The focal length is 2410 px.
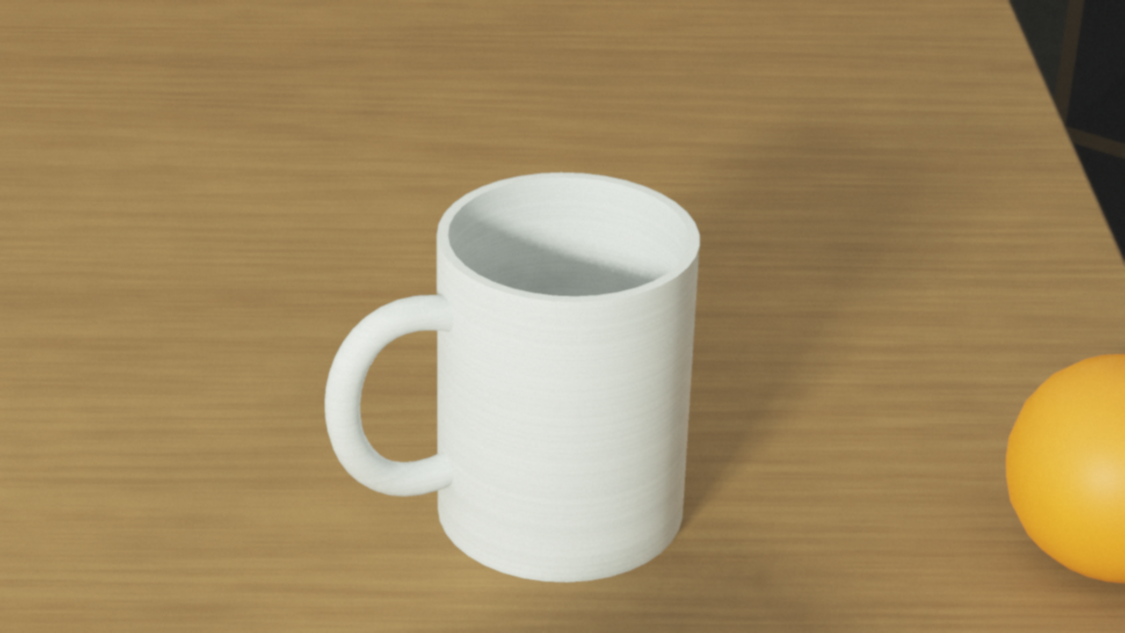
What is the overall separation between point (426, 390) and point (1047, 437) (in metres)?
0.21

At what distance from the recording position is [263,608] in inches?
27.46

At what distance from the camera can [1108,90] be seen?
1785mm

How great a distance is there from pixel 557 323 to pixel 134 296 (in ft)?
0.77

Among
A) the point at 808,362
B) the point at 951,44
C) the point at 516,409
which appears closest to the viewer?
the point at 516,409

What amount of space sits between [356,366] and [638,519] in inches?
3.82

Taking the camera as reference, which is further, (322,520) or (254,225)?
(254,225)

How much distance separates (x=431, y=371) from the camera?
0.81 metres

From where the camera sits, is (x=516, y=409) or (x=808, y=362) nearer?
(x=516, y=409)

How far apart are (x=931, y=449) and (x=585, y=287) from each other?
127 mm

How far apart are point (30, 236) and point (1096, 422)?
0.40 m

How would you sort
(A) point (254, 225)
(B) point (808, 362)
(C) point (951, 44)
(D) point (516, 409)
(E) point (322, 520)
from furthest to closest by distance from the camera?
(C) point (951, 44) > (A) point (254, 225) > (B) point (808, 362) > (E) point (322, 520) > (D) point (516, 409)

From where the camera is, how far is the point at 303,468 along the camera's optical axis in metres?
0.76

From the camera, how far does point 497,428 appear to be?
0.69 m

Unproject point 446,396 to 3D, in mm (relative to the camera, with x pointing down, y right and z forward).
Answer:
(24, -34, 705)

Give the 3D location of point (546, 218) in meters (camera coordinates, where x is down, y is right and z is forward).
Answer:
(-0.030, -0.005, 0.730)

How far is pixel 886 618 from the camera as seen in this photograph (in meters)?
0.70

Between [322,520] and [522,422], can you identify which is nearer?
[522,422]

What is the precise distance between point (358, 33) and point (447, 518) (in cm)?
36.3

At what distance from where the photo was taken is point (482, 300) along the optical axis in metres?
0.67

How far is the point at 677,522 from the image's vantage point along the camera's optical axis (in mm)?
731

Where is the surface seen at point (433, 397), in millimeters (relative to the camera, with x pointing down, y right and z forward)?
(27, -42, 794)

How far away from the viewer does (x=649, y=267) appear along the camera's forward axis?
727 mm
